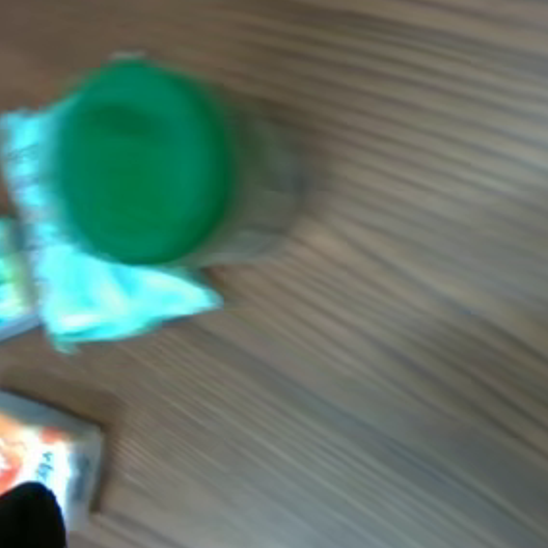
the green cap at (143,130) how wide
roughly 60 millimetres
